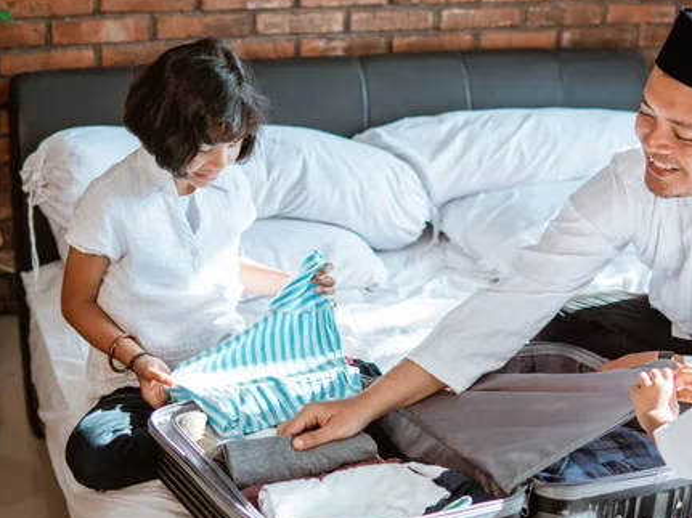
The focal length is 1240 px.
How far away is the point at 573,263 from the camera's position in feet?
6.42

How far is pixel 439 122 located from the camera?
3065mm

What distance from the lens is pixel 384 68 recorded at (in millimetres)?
3168

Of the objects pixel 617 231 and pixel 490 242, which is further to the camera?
pixel 490 242

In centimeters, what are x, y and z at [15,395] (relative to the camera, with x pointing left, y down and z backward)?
(79, 32, -295)

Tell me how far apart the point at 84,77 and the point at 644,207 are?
1425 millimetres

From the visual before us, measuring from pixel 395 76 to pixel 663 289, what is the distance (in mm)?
1228

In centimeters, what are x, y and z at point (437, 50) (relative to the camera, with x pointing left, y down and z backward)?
(-25, -57, -337)

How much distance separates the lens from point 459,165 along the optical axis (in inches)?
116

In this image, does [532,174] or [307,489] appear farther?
[532,174]

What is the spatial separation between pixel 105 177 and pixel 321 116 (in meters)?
1.05

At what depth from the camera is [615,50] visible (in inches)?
136

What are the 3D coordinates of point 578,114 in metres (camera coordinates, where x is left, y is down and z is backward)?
(-0.59, -0.37, -3.15)

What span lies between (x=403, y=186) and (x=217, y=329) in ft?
2.70

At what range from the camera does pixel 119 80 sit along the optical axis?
9.48 feet

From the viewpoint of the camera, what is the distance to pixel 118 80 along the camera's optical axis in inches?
114

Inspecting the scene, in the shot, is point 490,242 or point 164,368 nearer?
point 164,368

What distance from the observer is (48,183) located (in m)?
2.62

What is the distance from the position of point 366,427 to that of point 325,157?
1.07 m

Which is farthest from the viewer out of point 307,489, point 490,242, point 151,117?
point 490,242

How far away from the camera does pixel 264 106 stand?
6.81 feet

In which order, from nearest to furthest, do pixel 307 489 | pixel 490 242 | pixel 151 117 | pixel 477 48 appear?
pixel 307 489 < pixel 151 117 < pixel 490 242 < pixel 477 48

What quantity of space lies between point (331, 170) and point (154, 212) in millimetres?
773
